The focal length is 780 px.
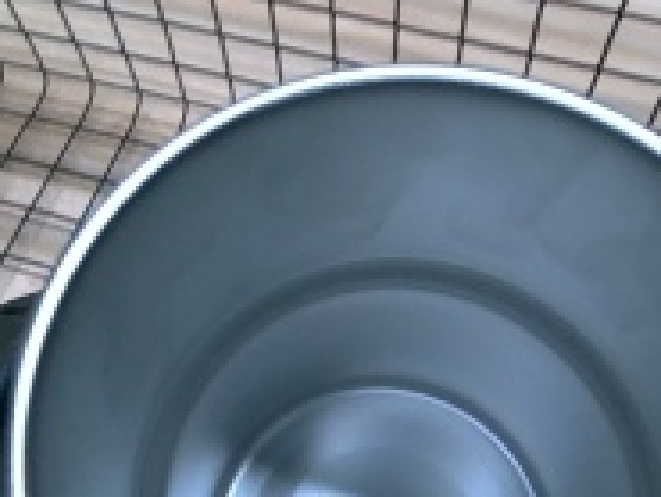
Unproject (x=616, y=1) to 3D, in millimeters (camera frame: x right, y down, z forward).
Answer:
(80, -68, 216)

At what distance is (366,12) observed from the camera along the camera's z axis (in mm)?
218

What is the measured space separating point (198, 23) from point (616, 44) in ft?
0.371

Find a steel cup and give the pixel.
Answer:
(437, 405)

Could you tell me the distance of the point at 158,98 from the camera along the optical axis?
203 millimetres

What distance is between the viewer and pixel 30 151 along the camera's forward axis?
7.65 inches

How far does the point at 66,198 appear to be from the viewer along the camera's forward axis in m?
0.186

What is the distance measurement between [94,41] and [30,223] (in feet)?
0.192

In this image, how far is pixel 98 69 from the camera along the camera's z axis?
209 mm

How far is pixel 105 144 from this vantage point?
0.638 ft

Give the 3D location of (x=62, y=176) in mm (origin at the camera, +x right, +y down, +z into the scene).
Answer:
(-64, -17, 189)

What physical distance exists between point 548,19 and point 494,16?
0.048 ft

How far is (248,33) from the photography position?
0.701 feet

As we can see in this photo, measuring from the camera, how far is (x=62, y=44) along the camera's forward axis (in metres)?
0.214
